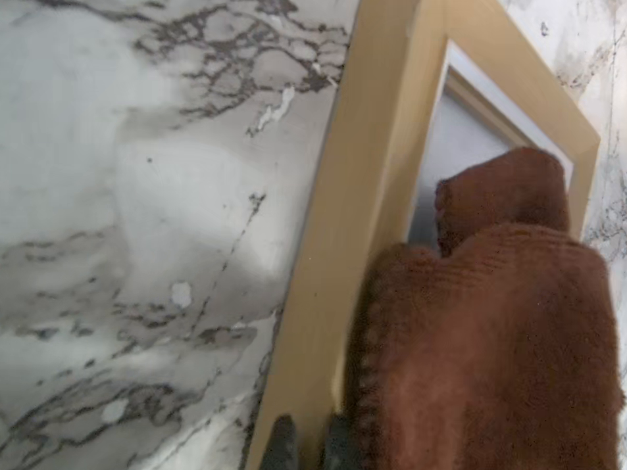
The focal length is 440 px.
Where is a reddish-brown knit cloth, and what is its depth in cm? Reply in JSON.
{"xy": [488, 398], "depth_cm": 9.6}
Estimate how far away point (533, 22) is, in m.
0.186
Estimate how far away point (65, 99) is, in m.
0.076
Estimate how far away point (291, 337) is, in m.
0.108
